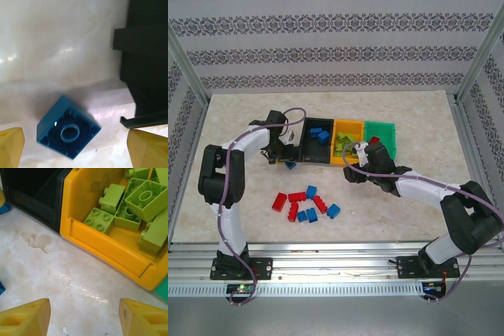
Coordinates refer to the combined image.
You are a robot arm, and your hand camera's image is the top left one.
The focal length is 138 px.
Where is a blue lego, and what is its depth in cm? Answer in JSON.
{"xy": [68, 131], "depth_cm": 9.6}
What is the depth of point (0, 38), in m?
0.084
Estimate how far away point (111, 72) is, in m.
0.110
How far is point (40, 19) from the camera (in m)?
0.086
